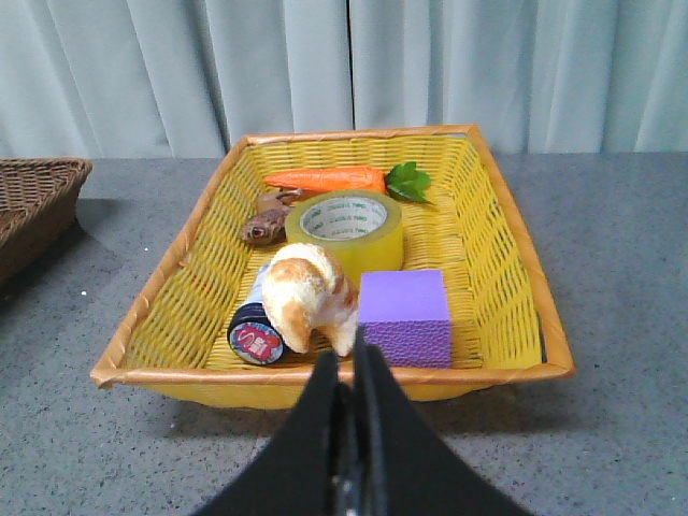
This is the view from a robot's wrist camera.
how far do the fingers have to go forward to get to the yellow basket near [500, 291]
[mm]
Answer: 278 millimetres
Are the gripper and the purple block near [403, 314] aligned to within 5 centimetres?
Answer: no
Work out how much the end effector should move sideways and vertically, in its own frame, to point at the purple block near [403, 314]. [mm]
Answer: right by 37 millimetres and down by 93 millimetres
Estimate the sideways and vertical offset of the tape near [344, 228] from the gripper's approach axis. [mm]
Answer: left by 2 millimetres and down by 98 millimetres
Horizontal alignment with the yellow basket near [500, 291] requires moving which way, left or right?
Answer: right
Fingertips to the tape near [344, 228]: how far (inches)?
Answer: 16.2 inches
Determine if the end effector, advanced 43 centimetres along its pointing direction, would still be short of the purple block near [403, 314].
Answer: no
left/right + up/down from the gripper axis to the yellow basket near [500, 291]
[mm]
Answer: right by 119 millimetres and down by 108 millimetres
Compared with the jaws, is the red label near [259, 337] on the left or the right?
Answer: left
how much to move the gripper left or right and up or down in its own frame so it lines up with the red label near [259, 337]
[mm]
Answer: left by 63 millimetres and down by 125 millimetres
